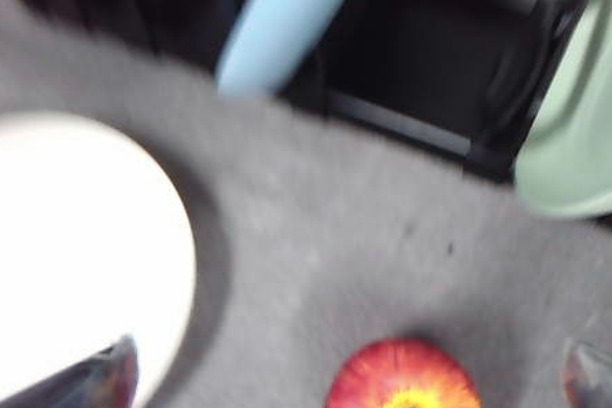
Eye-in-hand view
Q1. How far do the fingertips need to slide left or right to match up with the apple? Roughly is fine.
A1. Centering the tool tip on the apple calls for a sideways translation of 21 millimeters to the right.

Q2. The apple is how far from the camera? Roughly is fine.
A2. From where the picture was taken, the apple is about 256 millimeters away.

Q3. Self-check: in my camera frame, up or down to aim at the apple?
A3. Going by the hand-eye camera, the hand must shift toward the apple down.

